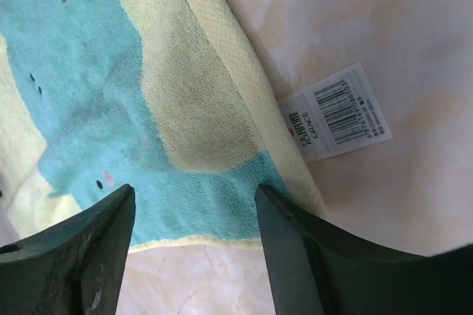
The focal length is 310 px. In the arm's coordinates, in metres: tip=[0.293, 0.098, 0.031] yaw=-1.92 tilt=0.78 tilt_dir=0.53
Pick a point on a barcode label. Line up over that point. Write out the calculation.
Barcode label: pixel (336, 122)
Spot straight below the gripper: (216, 178)
Gap right in the picture ~ 0.053 m
Gap up in the picture ~ 0.039 m
Picture right, in the arm's axes = (cos(yaw), sin(yaw)) = (cos(-1.92), sin(-1.92)) = (-0.342, -0.940)
Picture up, in the arm's axes = (-sin(yaw), cos(yaw)) = (0.940, -0.342)
Move = gap right * picture right + gap up * picture up = 0.053 * (-0.342, -0.940) + 0.039 * (0.940, -0.342) = (0.019, -0.063) m
New position = tip + move = (0.293, 0.098) + (0.019, -0.063) = (0.312, 0.035) m
Length of the move = sqrt(0.019**2 + (-0.063)**2) = 0.066 m
Lined up before moving (within 0.02 m)? 0.066 >= 0.02, so no
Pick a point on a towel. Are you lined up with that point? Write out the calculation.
Towel: pixel (123, 98)
Spot straight below the gripper: (216, 178)
Gap right in the picture ~ -0.060 m
Gap up in the picture ~ 0.034 m
Picture right, in the arm's axes = (cos(yaw), sin(yaw)) = (cos(-1.92), sin(-1.92)) = (-0.342, -0.940)
Picture up, in the arm's axes = (-sin(yaw), cos(yaw)) = (0.940, -0.342)
Move = gap right * picture right + gap up * picture up = -0.060 * (-0.342, -0.940) + 0.034 * (0.940, -0.342) = (0.052, 0.045) m
New position = tip + move = (0.293, 0.098) + (0.052, 0.045) = (0.345, 0.143) m
Length of the move = sqrt(0.052**2 + 0.045**2) = 0.069 m
Lined up (within 0.02 m)? 0.069 >= 0.02, so no
